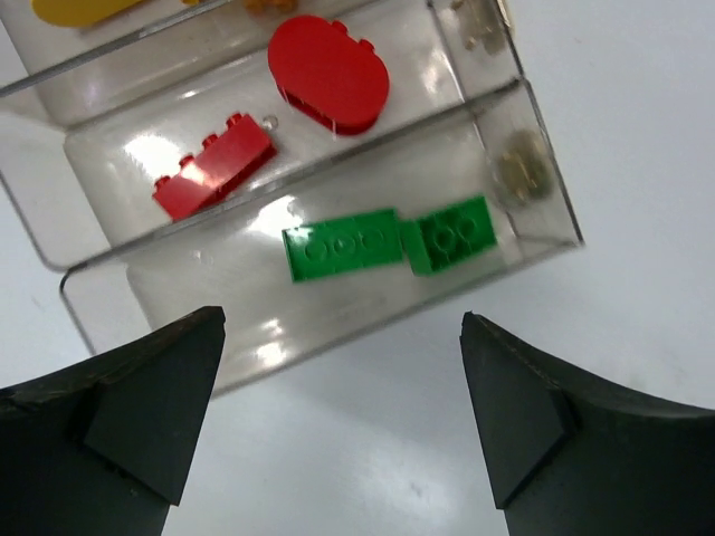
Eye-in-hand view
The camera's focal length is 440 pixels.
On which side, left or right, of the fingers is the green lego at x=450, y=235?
The green lego at x=450, y=235? right.
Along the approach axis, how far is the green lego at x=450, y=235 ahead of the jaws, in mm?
It's 83 millimetres.
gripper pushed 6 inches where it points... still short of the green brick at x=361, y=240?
No.
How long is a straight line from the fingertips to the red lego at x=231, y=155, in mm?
Around 114 millimetres, I'd say.
